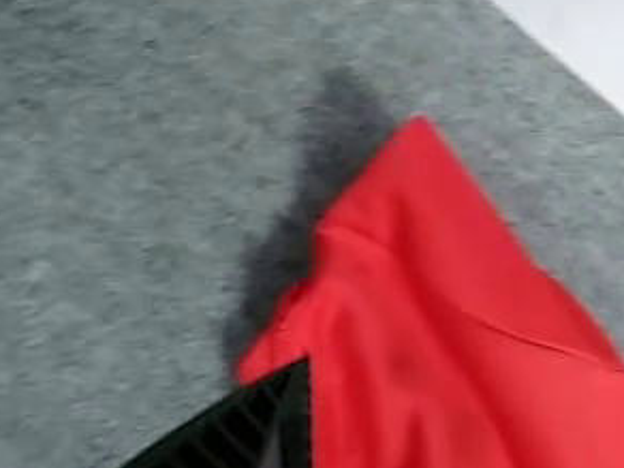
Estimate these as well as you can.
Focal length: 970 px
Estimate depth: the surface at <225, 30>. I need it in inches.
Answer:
13.8 inches
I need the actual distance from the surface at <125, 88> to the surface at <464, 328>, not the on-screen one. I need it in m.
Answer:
0.141 meters
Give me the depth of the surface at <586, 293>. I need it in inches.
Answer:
14.1 inches
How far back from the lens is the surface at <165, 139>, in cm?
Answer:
33.2 centimeters
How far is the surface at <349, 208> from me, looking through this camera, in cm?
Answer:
33.4 centimeters
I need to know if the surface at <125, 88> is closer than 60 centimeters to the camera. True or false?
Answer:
true
